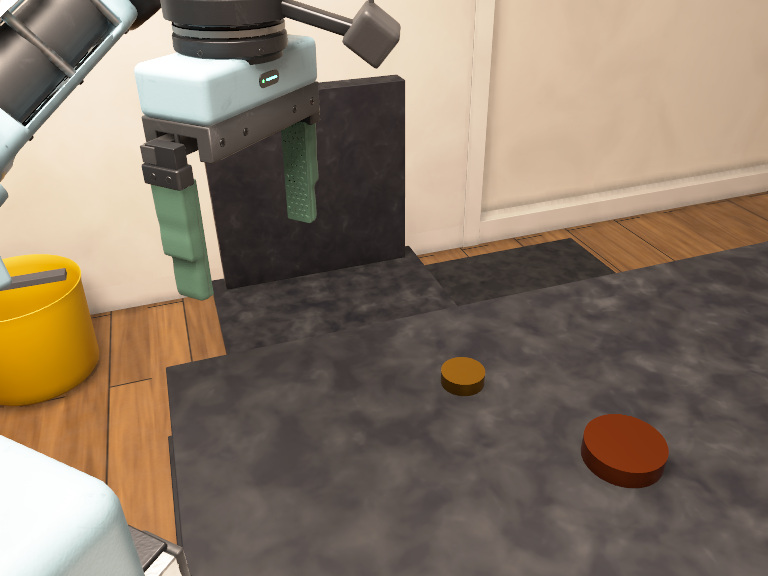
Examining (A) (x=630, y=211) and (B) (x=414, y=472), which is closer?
(B) (x=414, y=472)

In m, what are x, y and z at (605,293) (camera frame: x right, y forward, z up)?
(0.296, 0.869, -0.007)

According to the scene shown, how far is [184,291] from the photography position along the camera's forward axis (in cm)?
38.9

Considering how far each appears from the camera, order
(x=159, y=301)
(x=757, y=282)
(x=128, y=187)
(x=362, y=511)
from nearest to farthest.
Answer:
(x=362, y=511)
(x=757, y=282)
(x=128, y=187)
(x=159, y=301)

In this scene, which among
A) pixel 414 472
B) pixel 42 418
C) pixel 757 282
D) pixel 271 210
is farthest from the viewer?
pixel 42 418

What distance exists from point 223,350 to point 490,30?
137.8 centimetres

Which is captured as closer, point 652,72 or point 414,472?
point 414,472

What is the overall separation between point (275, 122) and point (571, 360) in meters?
0.491

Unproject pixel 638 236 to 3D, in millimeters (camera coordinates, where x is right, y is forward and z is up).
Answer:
(1042, 2661, 211)

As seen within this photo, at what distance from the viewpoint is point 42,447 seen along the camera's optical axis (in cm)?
170.5

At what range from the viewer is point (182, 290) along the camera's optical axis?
390 mm

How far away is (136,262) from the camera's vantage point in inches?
86.33

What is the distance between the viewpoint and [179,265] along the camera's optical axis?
1.248 feet

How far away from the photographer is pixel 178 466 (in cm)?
62.0

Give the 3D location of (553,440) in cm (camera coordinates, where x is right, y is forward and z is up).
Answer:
(16.7, 64.1, -15.0)

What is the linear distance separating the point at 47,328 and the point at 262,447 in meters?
1.370

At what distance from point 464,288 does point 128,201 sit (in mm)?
1156

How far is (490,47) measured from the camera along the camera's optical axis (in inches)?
87.37

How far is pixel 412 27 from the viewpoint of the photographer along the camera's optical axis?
210.3 cm

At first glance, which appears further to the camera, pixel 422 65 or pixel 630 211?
pixel 630 211

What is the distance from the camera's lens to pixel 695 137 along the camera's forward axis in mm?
2824

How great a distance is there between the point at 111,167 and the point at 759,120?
2.693 metres

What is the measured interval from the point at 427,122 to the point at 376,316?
1.158m
